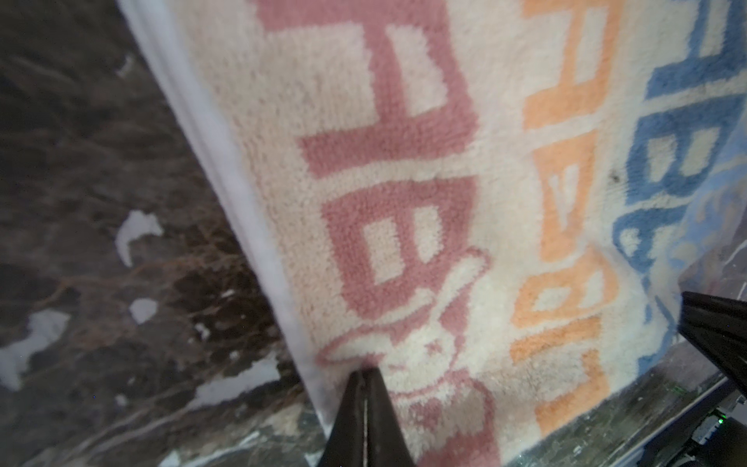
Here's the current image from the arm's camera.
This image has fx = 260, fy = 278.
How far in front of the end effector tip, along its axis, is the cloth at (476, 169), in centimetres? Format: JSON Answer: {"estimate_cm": 1.3}
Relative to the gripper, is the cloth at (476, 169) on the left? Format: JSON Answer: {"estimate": false}
